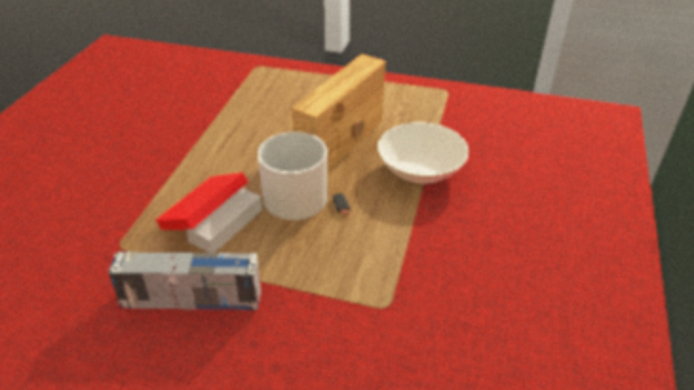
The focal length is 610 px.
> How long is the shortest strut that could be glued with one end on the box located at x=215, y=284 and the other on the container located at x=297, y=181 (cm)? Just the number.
14.2
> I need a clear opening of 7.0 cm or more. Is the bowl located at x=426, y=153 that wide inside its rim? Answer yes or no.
yes
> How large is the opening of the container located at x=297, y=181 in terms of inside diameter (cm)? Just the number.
9.8
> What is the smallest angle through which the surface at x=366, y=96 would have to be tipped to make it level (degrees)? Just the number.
90
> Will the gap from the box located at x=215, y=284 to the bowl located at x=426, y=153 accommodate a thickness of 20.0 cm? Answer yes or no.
yes
